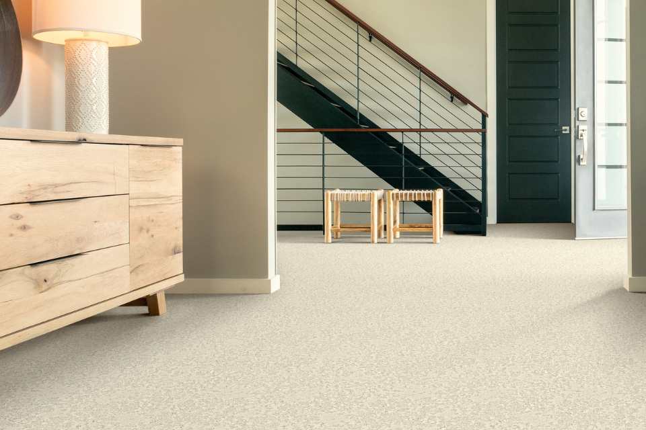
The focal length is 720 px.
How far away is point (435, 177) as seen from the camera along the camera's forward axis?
22.0 feet

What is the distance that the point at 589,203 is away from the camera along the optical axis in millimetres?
5520

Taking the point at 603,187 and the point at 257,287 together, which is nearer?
the point at 257,287

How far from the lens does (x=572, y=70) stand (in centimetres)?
597

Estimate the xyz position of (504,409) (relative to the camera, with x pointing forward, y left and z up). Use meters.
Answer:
(1.61, -0.40, -0.43)

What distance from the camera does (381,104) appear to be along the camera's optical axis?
709 centimetres

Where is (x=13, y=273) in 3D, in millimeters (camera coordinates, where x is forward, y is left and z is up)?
(1752, 753, -142)

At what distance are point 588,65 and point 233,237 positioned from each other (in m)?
3.58

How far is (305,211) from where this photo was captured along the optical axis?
702 cm

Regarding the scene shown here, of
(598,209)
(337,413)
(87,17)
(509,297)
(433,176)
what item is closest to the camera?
(337,413)

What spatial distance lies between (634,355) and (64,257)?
5.37 ft

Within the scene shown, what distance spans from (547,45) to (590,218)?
2.58 metres

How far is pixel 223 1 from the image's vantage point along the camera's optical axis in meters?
3.17

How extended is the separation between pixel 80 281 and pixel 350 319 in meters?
0.99

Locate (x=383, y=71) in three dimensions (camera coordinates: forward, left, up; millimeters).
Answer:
(7102, -595, 1418)

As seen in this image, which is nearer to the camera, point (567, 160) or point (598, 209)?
point (598, 209)

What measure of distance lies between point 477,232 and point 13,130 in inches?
199

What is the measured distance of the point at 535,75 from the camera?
7391mm

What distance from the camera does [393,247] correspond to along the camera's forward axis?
17.1ft

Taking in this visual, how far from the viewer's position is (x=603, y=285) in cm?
338

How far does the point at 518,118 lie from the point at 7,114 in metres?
5.84

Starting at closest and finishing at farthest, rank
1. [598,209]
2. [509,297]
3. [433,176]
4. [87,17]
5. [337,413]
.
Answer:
[337,413] → [87,17] → [509,297] → [598,209] → [433,176]

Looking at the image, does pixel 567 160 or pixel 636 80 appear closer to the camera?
pixel 636 80
